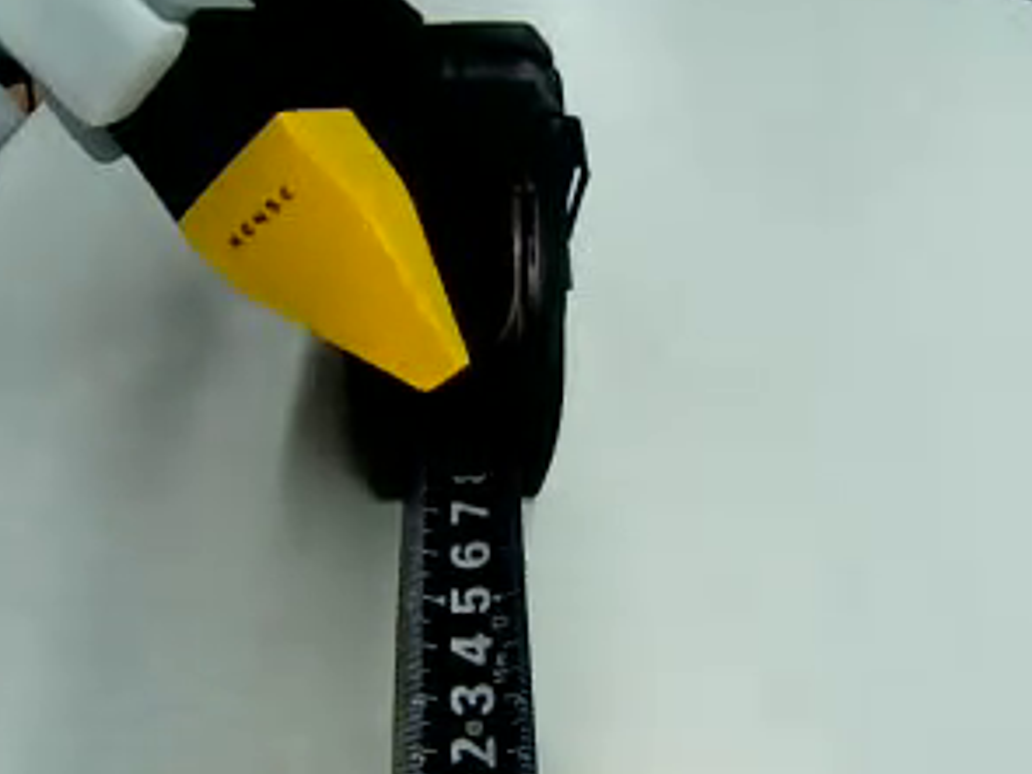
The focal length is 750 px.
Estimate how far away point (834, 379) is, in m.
0.176
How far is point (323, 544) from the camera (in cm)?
16.1
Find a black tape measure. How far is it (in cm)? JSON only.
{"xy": [467, 761], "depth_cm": 11.5}
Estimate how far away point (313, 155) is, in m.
0.101
